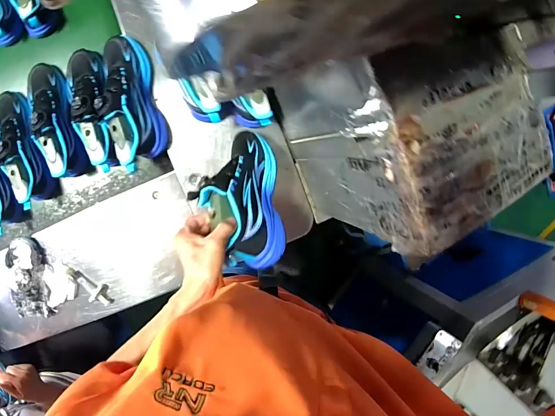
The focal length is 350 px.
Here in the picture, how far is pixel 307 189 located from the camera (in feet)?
2.558

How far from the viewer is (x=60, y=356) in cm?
79.5

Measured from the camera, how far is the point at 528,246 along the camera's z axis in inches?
47.32

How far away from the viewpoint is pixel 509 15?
0.376 metres

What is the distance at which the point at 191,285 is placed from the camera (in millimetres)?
457

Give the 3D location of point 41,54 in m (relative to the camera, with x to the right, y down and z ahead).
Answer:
(-0.554, -0.366, 0.627)

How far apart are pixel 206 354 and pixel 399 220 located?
27.7 cm

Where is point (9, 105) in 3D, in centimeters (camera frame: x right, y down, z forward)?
(-58.5, -22.3, 57.2)

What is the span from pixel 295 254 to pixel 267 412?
142.7 cm

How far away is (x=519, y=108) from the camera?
398mm

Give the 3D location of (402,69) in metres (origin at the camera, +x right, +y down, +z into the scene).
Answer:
(0.139, -0.149, 0.341)

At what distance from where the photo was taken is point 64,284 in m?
0.660

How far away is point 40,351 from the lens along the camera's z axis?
2.512ft

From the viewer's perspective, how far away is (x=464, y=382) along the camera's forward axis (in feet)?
3.156
